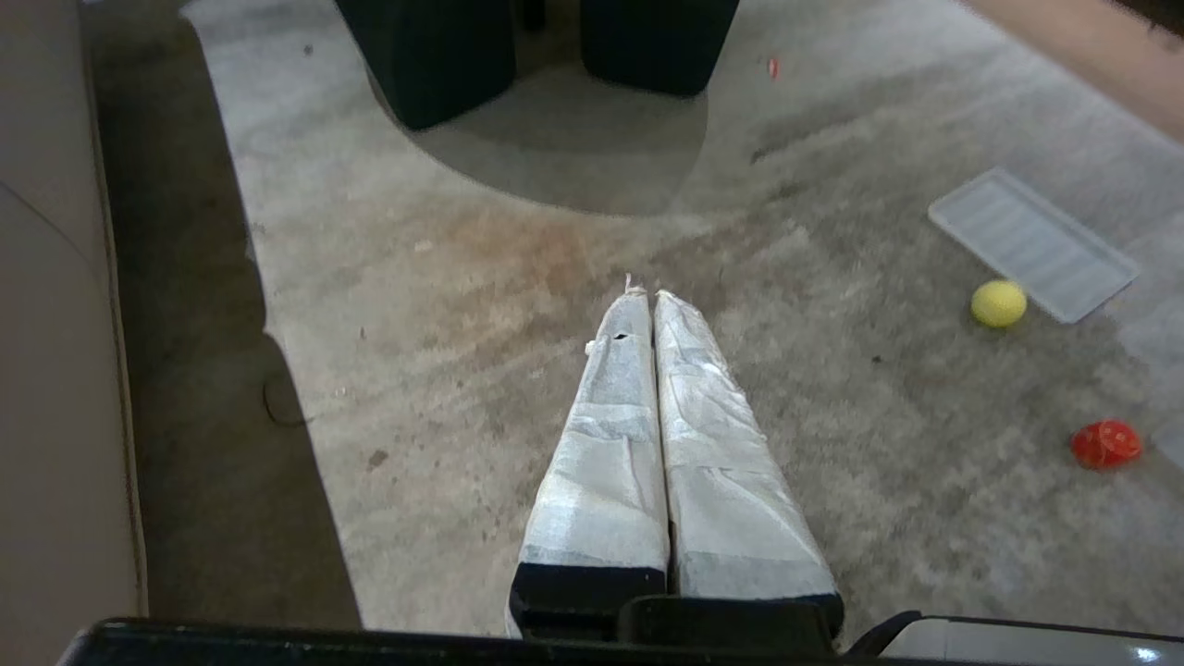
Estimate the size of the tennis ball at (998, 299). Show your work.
Physical size ≈ 6.6 cm
Edges: (998, 280), (998, 327)
Size in the image = 327 − 280 = 47 px
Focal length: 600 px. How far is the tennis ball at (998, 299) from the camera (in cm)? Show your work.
Distance = focal length × physical size ÷ size in the image = 600 × 6.6 ÷ 47 = 84.3 cm
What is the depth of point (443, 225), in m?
0.943
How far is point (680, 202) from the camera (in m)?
0.971
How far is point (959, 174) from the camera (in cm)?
101.3
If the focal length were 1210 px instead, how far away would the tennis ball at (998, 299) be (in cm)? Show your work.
Distance = focal length × physical size ÷ size in the image = 1210 × 6.6 ÷ 47 = 169.9 cm
